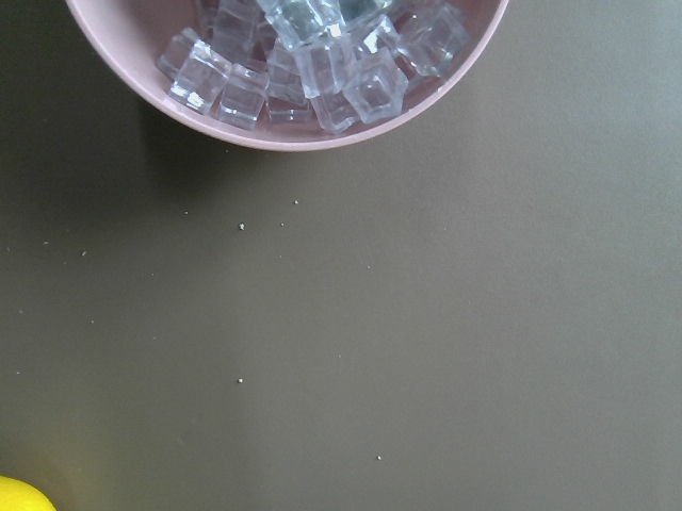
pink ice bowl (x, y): (289, 64)
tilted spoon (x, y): Not in the image.
